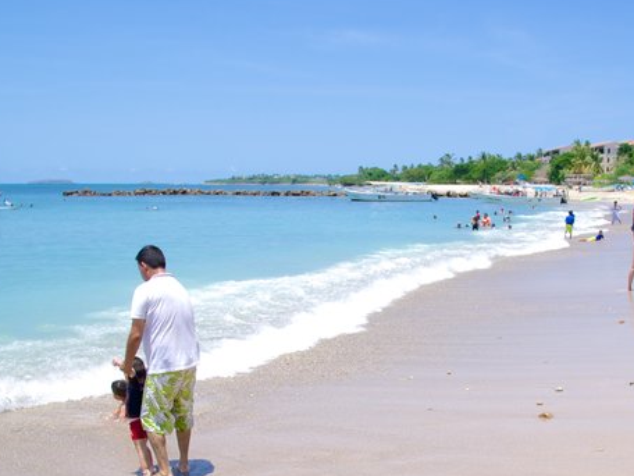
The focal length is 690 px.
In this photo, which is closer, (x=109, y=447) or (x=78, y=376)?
(x=109, y=447)

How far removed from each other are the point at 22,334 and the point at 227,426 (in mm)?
6029

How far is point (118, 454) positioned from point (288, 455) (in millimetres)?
1273

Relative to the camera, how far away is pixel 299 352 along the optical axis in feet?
29.0

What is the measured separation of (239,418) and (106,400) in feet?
5.44

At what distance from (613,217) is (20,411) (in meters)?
34.0

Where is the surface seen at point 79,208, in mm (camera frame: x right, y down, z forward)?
(-22221, -2905, 74211)

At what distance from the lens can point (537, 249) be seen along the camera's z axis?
2250cm

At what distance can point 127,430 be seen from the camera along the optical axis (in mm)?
6186

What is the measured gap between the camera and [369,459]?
492 centimetres

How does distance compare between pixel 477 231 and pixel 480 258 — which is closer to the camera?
pixel 480 258

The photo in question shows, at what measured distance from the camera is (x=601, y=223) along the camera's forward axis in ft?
121

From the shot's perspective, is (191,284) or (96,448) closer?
(96,448)

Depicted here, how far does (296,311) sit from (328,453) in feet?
23.0

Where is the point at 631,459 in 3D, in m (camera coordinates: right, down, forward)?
(2.09, 1.49, 4.30)

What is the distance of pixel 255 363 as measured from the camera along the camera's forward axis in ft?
27.7

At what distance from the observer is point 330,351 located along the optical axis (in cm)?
877

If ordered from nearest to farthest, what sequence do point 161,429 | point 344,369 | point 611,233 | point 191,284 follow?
point 161,429, point 344,369, point 191,284, point 611,233

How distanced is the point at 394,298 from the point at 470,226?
25.6m

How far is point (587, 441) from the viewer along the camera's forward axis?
472 centimetres

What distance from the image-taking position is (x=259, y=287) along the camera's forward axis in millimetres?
15404

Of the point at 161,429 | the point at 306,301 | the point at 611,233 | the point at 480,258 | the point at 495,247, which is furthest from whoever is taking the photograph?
the point at 611,233

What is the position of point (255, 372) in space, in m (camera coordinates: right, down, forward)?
(-0.63, 1.49, 8.02)
